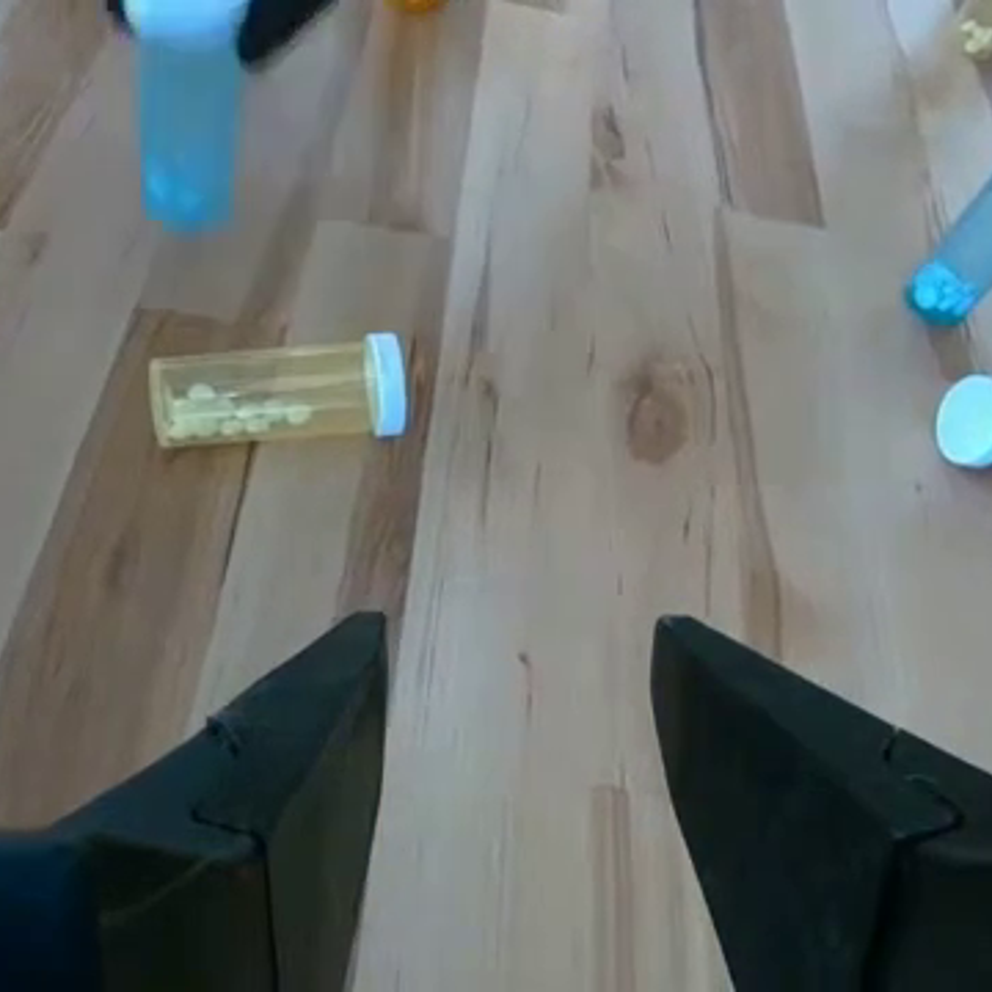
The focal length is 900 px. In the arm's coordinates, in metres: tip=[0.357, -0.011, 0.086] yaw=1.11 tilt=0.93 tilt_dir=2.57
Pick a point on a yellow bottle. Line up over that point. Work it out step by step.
Yellow bottle: pixel (279, 392)
Going straight down, the gripper lands at: (433, 846)
Gap right in the image: about -0.045 m
Gap up in the image: about 0.111 m
Image right, in the arm's axes = (cos(yaw), sin(yaw)) = (cos(1.11), sin(1.11)) = (0.445, 0.896)
Image up, in the arm's axes = (-sin(yaw), cos(yaw)) = (-0.896, 0.445)
Move = gap right * image right + gap up * image up = -0.045 * (0.445, 0.896) + 0.111 * (-0.896, 0.445) = (-0.119, 0.009) m
New position = tip + move = (0.357, -0.011) + (-0.119, 0.009) = (0.238, -0.002) m
Distance to move = sqrt((-0.119)^2 + 0.009^2) = 0.119 m
Lined up to begin with (within 0.02 m)? 0.119 >= 0.02, so no
